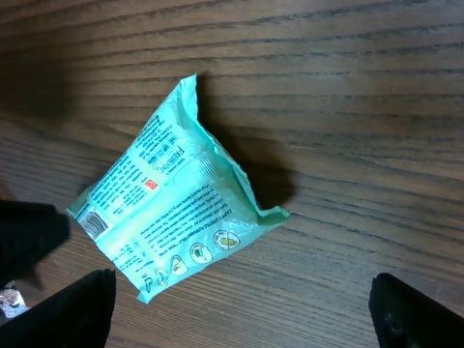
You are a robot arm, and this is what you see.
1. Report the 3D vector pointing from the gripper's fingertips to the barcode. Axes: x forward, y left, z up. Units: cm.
(8.5, 8.6, 0.5)
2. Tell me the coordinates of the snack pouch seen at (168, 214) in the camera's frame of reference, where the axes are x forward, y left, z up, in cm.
(15.6, 3.8, -2.1)
